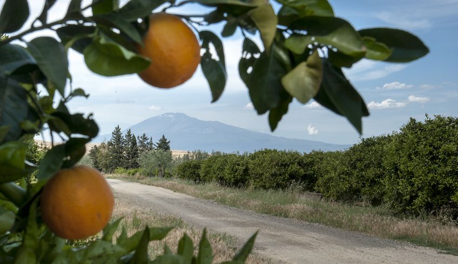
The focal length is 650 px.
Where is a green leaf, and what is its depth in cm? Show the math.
Position in the image: (329, 34)
Opposite edges: (290, 25), (363, 43)
Apparent size = sqrt((363 - 290)**2 + (43 - 25)**2) = 75 px
Actual size ~ 7.8 cm
Distance from the camera = focal length * actual size / apparent size = 650 * 7.8 / 75 = 67.6 cm
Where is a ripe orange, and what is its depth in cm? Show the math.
Position in the image: (169, 51)
Opposite edges: (169, 14), (169, 87)
Apparent size = 87 - 14 = 73 px
Actual size ~ 7.8 cm
Distance from the camera = focal length * actual size / apparent size = 650 * 7.8 / 73 = 69.5 cm
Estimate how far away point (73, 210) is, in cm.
68.5
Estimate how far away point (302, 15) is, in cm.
68.3
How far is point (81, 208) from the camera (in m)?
0.69
